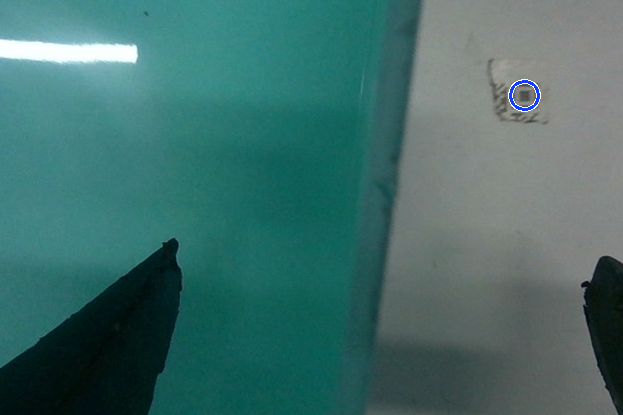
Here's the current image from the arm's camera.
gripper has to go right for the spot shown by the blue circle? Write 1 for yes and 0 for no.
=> 1
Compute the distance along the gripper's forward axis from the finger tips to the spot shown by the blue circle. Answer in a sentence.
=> It's 6.4 cm.
